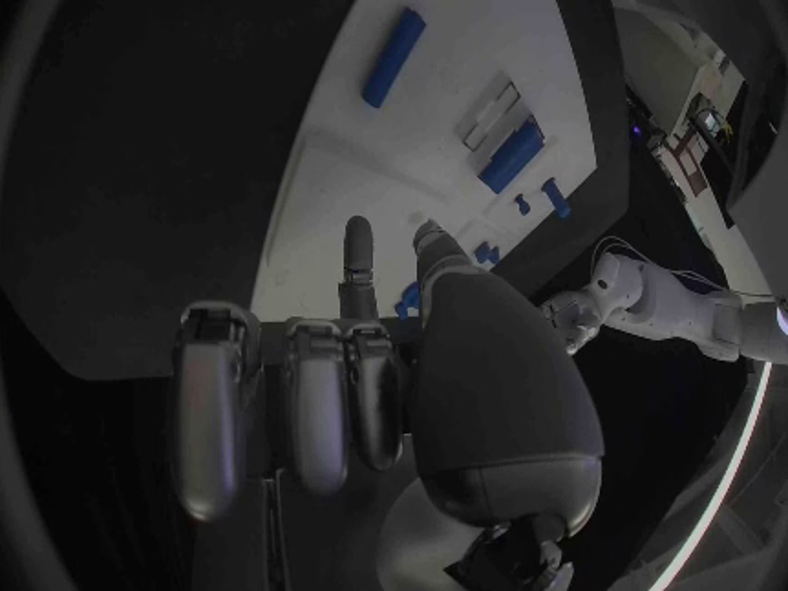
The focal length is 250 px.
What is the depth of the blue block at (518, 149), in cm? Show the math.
Physical span ≈ 6.2 cm
Endpoints: (486, 185), (538, 128)
Apparent span = √((538 - 486)² + (185 - 128)²) = 77 px
Depth = focal length × physical span / apparent span = 250 × 6.2 / 77 = 20.1 cm
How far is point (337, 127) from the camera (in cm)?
14.7
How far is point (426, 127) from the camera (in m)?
0.173
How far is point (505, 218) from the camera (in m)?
0.309
